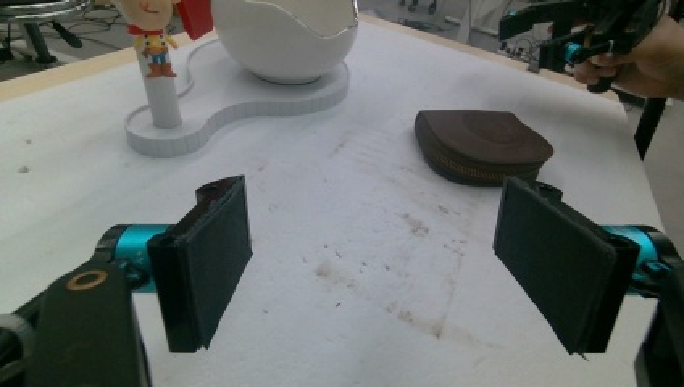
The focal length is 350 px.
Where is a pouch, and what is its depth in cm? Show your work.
Pixel: (481, 147)
Opposite edges: (420, 147), (552, 147)
Size in pixels = 552 - 420 = 132 px
Actual size ≈ 11.1 cm
Distance = focal length * actual size / size in pixels = 350 * 11.1 / 132 = 29.4 cm
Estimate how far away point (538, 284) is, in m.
0.087
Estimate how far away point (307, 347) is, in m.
0.161
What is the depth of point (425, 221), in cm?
24.1
